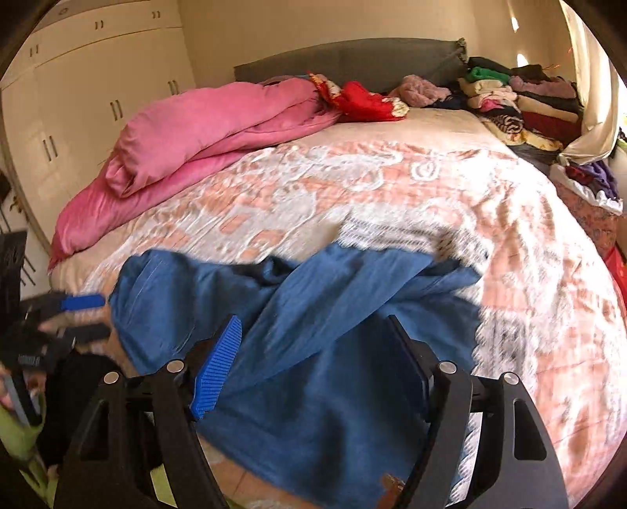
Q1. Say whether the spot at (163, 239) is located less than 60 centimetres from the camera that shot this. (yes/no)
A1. yes

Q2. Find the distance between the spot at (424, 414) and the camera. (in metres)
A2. Its depth is about 0.061 metres.

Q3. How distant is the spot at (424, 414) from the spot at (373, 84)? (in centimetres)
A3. It comes to 209.5 centimetres.

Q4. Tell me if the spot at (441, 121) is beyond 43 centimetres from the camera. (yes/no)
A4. yes

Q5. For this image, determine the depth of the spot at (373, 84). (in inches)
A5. The camera is 59.7 inches from the spot at (373, 84).

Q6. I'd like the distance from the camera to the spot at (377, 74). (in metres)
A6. Estimated at 1.459 metres.

